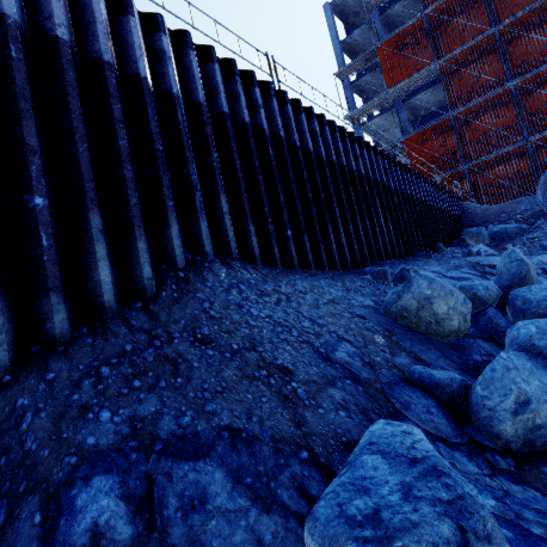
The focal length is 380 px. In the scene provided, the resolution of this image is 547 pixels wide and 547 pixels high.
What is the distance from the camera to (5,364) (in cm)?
343

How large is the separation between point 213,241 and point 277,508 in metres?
3.97

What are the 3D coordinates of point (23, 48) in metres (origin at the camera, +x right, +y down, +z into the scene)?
(-2.60, -2.35, 4.42)

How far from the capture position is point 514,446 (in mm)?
3403

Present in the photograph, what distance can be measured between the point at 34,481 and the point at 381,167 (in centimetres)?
1126

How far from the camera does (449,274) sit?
29.7 feet

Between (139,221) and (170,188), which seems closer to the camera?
(139,221)

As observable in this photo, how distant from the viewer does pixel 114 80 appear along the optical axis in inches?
202

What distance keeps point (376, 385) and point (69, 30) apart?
215 inches

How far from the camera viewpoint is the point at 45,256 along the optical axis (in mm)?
3930

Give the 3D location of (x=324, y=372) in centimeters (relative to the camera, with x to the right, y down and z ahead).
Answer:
(55, 105, 395)

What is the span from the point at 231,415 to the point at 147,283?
208 centimetres

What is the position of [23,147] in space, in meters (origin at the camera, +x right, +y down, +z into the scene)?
(-2.45, -1.23, 4.10)

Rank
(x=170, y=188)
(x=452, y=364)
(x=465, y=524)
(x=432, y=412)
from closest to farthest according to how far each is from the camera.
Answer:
(x=465, y=524)
(x=432, y=412)
(x=452, y=364)
(x=170, y=188)

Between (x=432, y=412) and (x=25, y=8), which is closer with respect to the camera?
(x=432, y=412)

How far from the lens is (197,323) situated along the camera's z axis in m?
4.31

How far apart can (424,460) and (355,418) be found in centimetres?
142

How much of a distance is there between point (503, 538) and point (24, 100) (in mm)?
5332

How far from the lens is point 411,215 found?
12.9 meters

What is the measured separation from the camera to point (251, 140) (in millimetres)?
6972

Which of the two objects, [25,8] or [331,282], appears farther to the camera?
[331,282]

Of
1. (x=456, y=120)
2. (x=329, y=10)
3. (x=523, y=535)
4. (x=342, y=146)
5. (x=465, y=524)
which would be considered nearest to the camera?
(x=465, y=524)

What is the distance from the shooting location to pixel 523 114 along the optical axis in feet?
84.6
